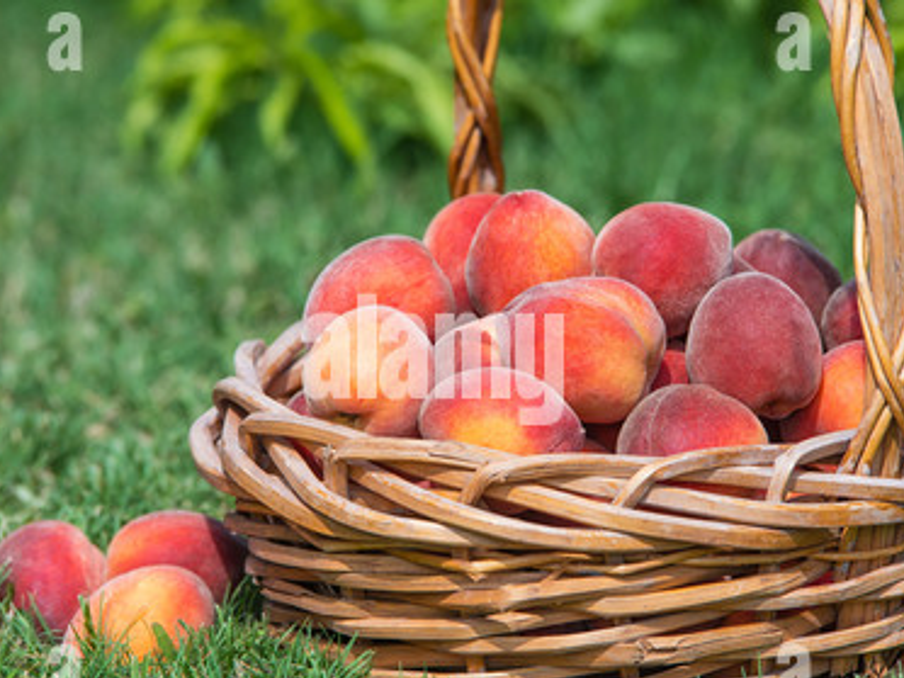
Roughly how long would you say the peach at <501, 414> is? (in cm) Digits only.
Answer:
7
